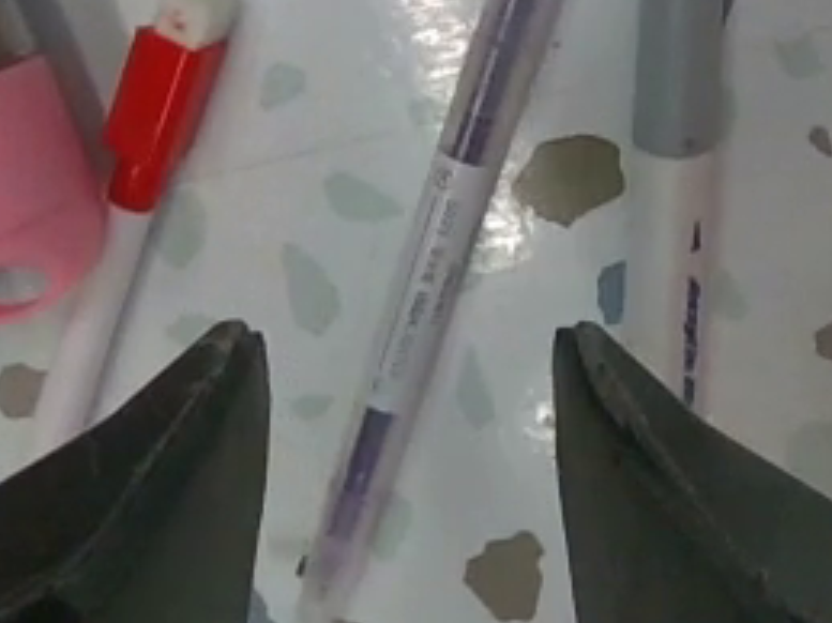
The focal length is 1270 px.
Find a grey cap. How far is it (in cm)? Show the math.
Position in the image: (682, 27)
Endpoints: (638, 52), (722, 54)
Size in the image = √((722 − 638)² + (54 − 52)²) = 84 px
Physical size ≈ 1.3 cm
Depth = focal length × physical size / size in the image = 1270 × 1.3 / 84 = 19.7 cm
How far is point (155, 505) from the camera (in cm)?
8.9
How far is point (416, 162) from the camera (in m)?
0.22
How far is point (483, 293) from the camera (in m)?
0.22
